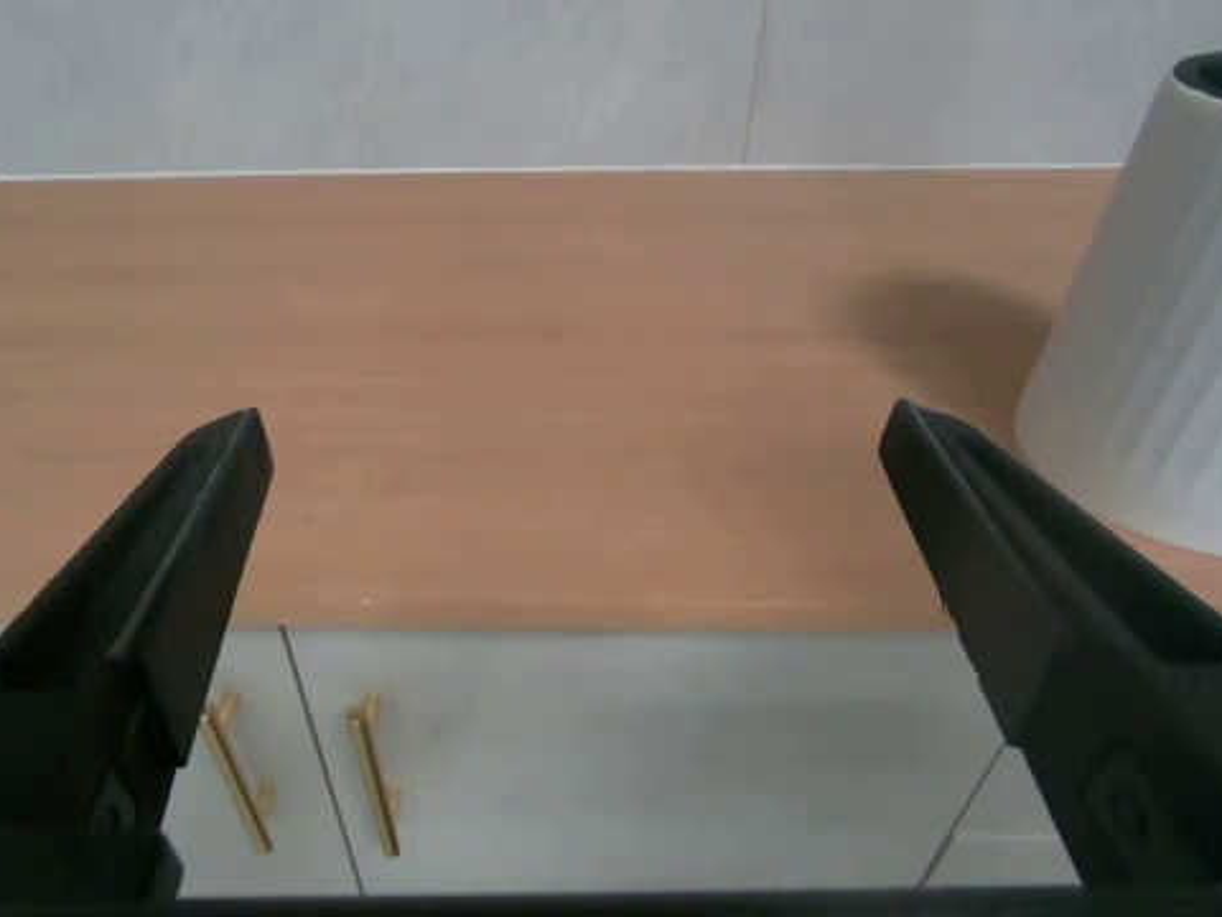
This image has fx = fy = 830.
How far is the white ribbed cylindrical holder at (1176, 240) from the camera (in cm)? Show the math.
Actual size ~ 22.5 cm
Endpoints: (1176, 70), (1176, 543)
Apparent size = 543 - 70 = 473 px
Distance from the camera = focal length * actual size / apparent size = 830 * 22.5 / 473 = 39.5 cm
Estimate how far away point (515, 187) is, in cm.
82.6
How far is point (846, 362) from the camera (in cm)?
55.2
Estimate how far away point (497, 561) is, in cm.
40.6
